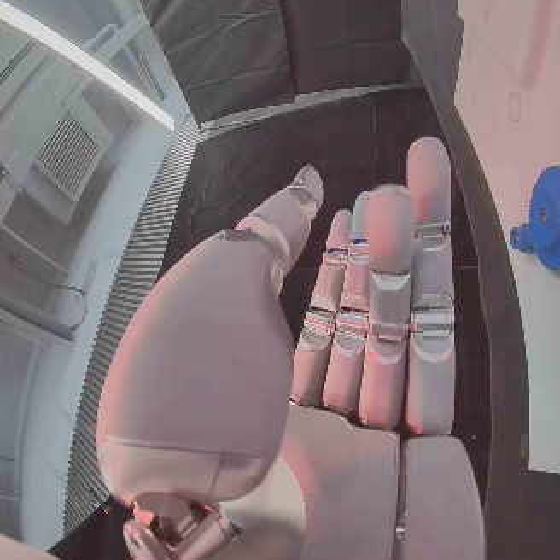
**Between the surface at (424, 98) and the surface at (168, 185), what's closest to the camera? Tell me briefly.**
Looks like the surface at (424, 98).

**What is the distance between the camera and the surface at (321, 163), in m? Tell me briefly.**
About 0.919 m from the camera.

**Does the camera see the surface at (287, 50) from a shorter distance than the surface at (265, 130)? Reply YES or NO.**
YES

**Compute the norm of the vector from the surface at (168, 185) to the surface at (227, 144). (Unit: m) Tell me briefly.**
Roughly 0.538 m.

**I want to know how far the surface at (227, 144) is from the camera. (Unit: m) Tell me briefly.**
1.216 m or so.

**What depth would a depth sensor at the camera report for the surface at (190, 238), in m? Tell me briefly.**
1.062 m from the camera.

